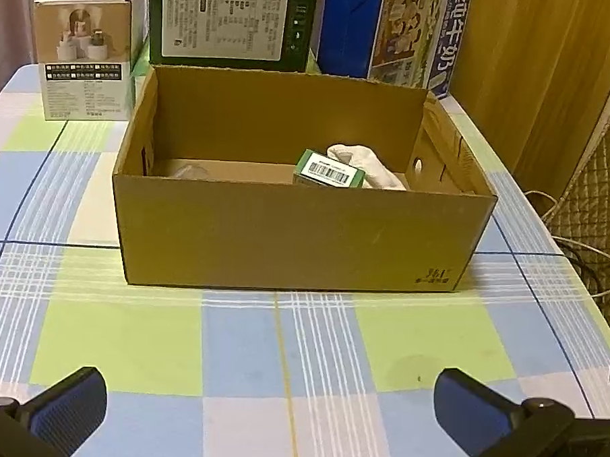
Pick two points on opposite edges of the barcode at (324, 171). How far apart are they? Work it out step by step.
True size ≈ 3.6 cm
Edges: (309, 166), (349, 180)
Size in pixels = sqrt((349 - 309)^2 + (180 - 166)^2) = 42 px
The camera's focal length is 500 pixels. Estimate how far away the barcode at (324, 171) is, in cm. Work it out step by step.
Depth = focal length * true size / size in pixels = 500 * 3.6 / 42 = 42.9 cm
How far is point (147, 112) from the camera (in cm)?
49.8
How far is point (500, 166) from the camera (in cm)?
71.7
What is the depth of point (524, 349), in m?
0.463
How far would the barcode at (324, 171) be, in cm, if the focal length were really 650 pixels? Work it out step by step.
Depth = focal length * true size / size in pixels = 650 * 3.6 / 42 = 55.7 cm
